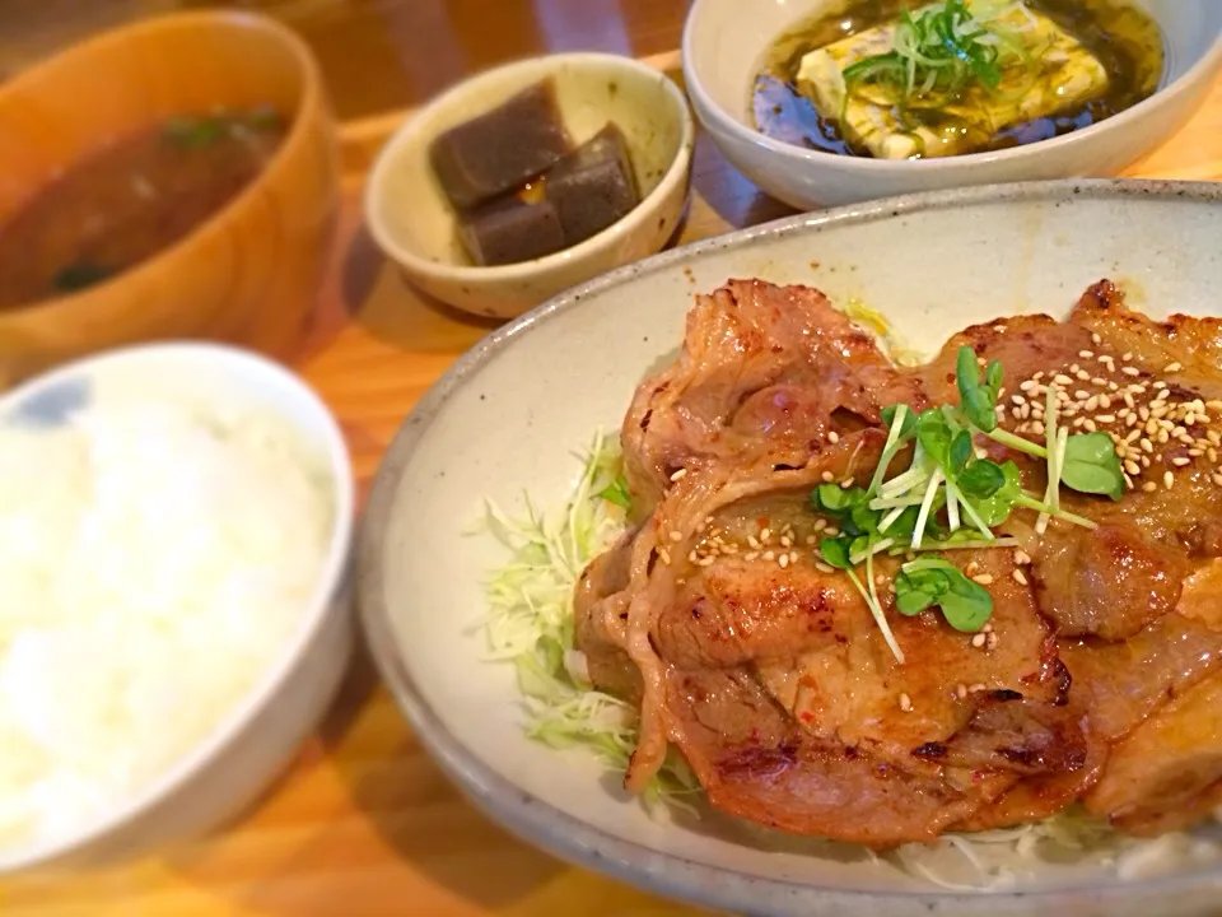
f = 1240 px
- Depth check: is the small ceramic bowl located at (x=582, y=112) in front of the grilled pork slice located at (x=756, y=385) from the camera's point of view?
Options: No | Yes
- No
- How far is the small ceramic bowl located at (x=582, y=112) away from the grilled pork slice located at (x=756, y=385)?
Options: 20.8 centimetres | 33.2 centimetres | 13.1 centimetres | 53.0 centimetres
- 13.1 centimetres
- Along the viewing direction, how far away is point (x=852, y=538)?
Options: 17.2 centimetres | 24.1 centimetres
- 24.1 centimetres
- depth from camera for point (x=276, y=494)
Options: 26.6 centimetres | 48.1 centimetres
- 26.6 centimetres
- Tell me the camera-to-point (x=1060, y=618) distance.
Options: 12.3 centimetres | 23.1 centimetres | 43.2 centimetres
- 23.1 centimetres
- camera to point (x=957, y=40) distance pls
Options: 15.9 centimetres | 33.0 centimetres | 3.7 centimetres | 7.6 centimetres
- 33.0 centimetres
